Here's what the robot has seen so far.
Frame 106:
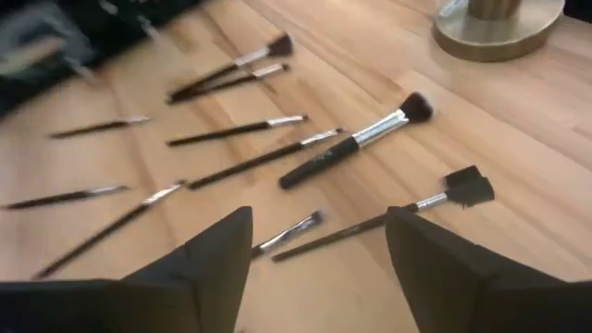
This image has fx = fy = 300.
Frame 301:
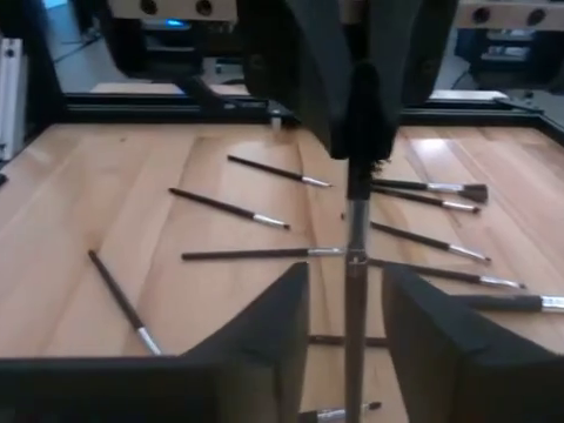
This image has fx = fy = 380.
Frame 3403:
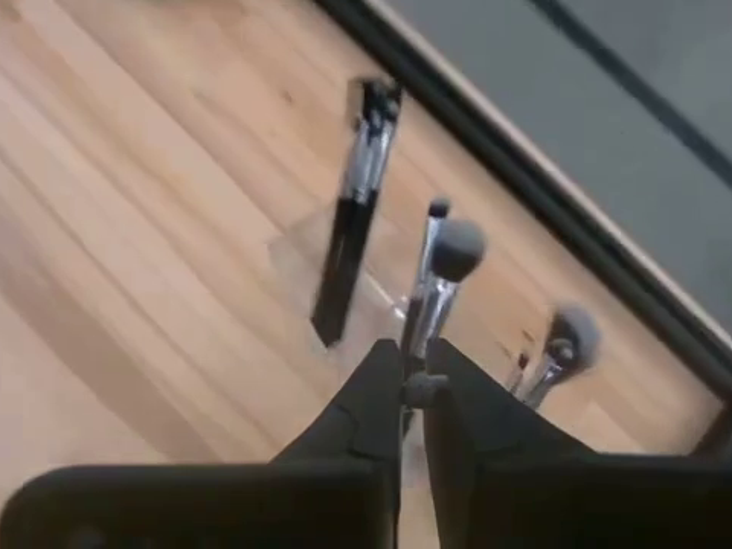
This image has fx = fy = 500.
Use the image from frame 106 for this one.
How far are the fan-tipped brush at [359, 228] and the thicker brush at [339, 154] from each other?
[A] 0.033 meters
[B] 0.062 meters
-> [B]
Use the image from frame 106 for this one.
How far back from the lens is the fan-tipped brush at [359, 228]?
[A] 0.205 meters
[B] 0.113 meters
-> [A]
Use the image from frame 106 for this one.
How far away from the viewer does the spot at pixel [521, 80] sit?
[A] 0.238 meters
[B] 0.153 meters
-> [A]
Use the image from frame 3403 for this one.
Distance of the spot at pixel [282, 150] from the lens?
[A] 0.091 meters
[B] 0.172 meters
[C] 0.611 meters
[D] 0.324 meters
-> [D]
